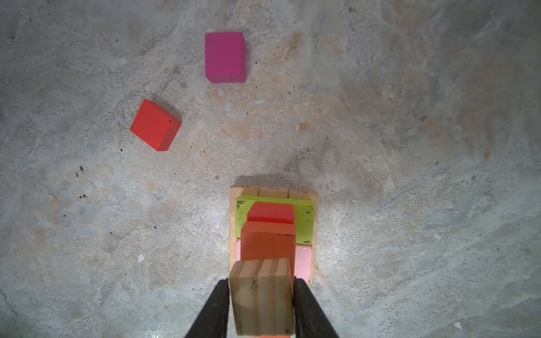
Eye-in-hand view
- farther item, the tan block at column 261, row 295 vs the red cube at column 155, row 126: red cube
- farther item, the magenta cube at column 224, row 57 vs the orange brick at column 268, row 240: magenta cube
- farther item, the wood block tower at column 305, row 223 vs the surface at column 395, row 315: surface at column 395, row 315
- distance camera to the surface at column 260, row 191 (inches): 6
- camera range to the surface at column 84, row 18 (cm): 17
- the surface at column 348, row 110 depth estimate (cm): 16
